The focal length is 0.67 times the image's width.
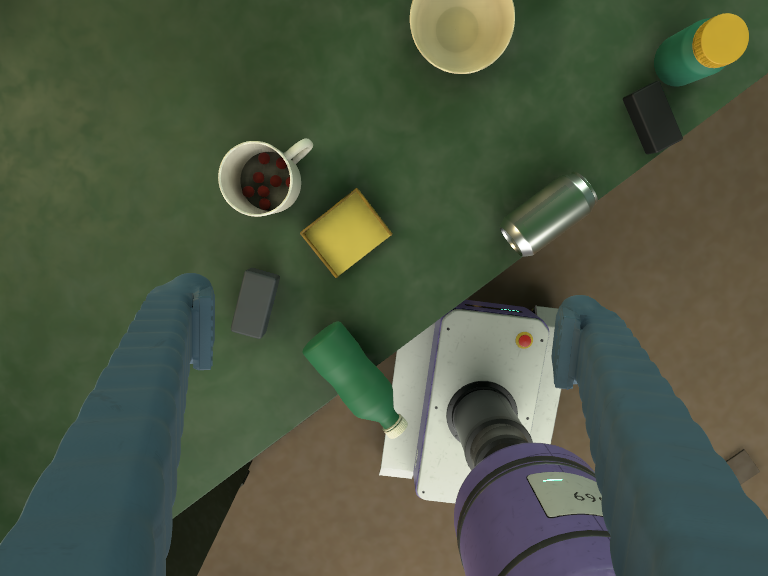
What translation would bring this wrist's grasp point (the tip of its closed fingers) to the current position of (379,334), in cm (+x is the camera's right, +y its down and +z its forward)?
(-0.7, 4.7, 46.0)

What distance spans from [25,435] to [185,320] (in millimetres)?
742

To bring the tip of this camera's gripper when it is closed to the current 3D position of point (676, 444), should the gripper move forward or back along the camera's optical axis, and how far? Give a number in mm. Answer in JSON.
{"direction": "back", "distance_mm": 174}

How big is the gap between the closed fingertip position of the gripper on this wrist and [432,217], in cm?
45.4

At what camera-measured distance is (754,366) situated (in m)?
1.688

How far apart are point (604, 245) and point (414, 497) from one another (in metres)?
1.022

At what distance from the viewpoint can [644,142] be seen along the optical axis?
0.710m

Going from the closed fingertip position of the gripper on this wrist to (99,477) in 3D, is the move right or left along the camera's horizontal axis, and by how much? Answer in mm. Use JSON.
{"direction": "left", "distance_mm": 53}

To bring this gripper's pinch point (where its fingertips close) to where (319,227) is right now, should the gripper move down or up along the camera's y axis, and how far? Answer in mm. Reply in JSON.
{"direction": "up", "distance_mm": 105}

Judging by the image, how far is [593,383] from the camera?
195mm

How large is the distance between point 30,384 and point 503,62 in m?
0.814

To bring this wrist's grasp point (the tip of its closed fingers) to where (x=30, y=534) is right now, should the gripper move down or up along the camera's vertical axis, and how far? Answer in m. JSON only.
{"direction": "down", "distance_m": 0.017}

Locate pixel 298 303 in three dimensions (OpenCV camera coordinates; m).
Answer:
(-0.123, 0.022, 0.753)

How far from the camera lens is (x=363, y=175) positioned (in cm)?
72.4

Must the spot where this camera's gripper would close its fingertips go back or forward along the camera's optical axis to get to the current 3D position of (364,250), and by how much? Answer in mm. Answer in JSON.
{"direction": "forward", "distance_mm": 427}

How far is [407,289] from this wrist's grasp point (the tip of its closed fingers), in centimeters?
45.1

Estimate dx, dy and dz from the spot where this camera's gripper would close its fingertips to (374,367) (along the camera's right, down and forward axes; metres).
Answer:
(-0.014, 0.090, 0.428)

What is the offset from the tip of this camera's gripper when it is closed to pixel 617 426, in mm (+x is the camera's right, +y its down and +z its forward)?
(63, 17, -160)

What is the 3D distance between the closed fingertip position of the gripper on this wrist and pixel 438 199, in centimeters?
45.9

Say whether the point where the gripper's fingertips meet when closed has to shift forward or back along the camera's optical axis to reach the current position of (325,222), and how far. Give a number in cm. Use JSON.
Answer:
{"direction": "forward", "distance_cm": 42.0}
